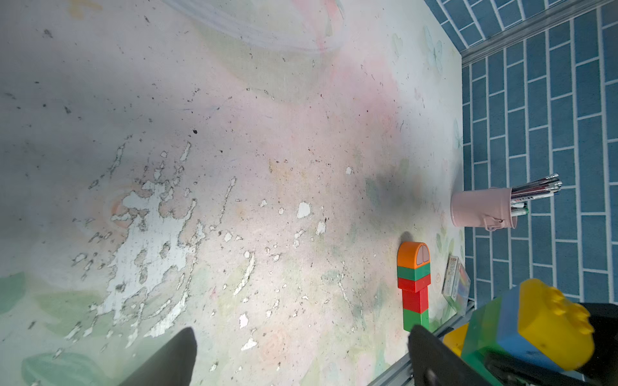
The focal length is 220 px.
In camera coordinates, the studded yellow brick at (551, 327) has a depth of 15.9 cm.
The distance between the lens and the surface at (312, 221) is 26.7 cm.
The studded yellow brick at (551, 327) and the surface at (366, 174) are 23.8 cm apart.
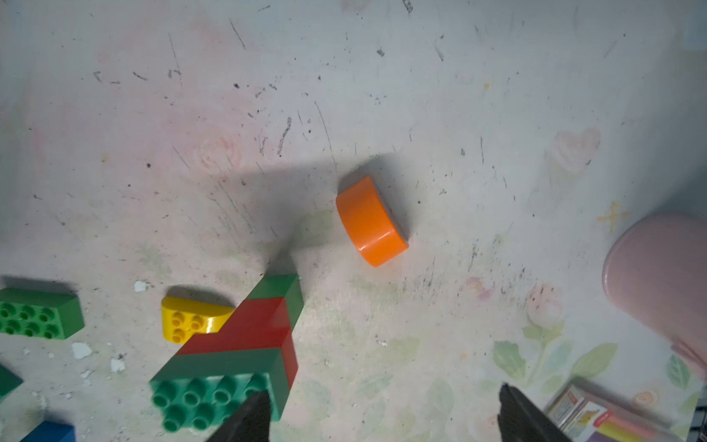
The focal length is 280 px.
In camera coordinates, the surface at (45, 354) has a depth of 30.8 cm.
The distance between the lens and the pink pen cup at (690, 292) is 17.6 cm.
The surface at (83, 98) and the pink pen cup at (690, 292) are 46.4 cm apart.
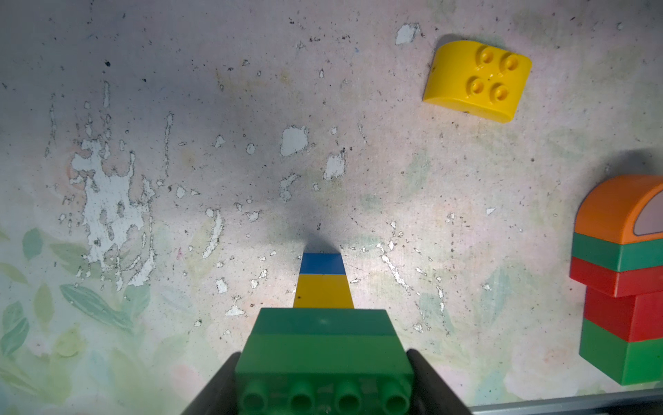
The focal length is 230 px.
In camera coordinates, the surface at (225, 328) has a depth of 19.9 cm.
The distance between the lens and the surface at (529, 251) is 18.1 cm.
The surface at (140, 51) and the surface at (49, 170) are 10.7 cm apart.
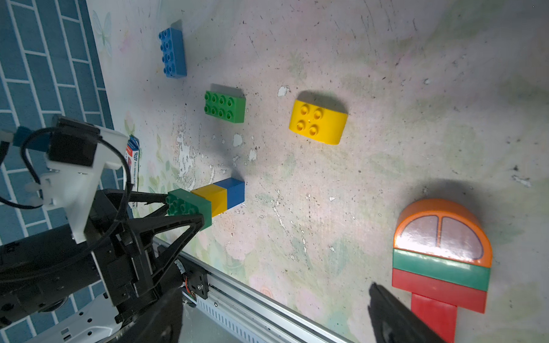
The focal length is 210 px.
In camera coordinates, the blue brick at (172, 52) has a depth of 33.7 cm.
The distance between the lens and the surface at (239, 322) is 40.7 cm.
The blue brick at (172, 52) and the surface at (239, 322) are 48.0 cm apart.
